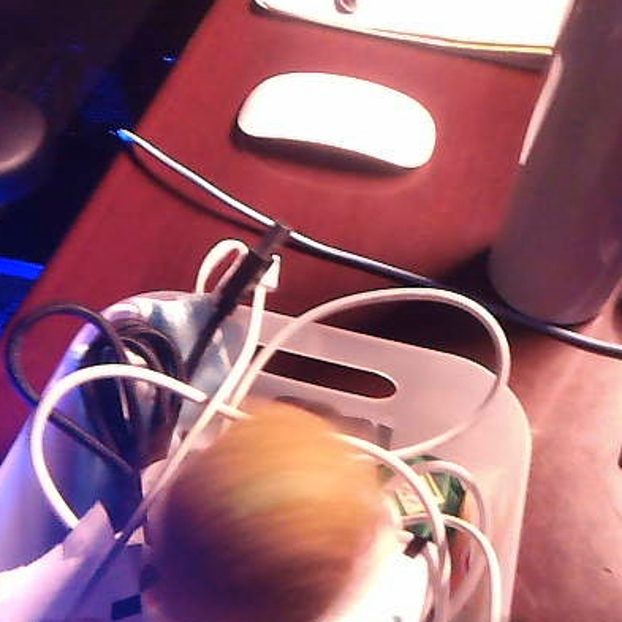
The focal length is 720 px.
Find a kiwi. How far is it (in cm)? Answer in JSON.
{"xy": [268, 523], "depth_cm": 18.0}
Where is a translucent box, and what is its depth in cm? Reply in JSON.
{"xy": [502, 496], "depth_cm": 22.1}
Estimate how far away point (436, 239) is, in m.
0.384
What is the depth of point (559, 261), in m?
0.321
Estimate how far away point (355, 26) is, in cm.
48.0
